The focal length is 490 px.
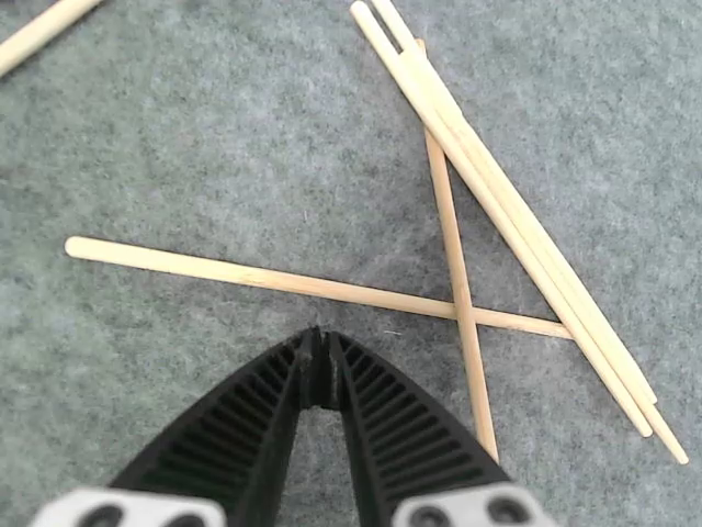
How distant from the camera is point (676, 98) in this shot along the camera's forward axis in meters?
0.245

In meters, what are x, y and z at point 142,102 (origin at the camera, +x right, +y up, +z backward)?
(-0.065, 0.048, -0.148)

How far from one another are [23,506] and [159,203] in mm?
84

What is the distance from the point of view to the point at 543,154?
0.204 meters

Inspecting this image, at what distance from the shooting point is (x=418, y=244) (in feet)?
0.572

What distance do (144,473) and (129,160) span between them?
96mm

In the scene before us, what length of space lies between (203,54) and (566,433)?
0.599 feet

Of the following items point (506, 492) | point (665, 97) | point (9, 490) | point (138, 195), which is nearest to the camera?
point (506, 492)

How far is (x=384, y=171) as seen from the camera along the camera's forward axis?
6.88 inches

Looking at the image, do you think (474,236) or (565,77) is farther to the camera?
(565,77)

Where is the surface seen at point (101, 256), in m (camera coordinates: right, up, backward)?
(-0.070, 0.002, -0.135)

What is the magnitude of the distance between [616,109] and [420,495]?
0.696 ft

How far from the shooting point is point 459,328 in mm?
173

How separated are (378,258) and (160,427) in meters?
0.083

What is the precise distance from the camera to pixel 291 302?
6.02 inches

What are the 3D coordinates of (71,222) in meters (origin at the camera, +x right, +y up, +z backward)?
(-0.079, 0.011, -0.135)

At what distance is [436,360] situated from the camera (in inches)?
6.62

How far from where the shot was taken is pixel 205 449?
0.089 metres

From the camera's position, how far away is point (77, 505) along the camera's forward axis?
68 millimetres

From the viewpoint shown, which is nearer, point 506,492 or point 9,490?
point 506,492

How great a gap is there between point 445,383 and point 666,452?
10.7 cm

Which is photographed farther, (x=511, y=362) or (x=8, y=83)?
(x=511, y=362)

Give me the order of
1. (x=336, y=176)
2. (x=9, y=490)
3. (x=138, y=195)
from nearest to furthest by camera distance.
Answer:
(x=9, y=490) → (x=138, y=195) → (x=336, y=176)
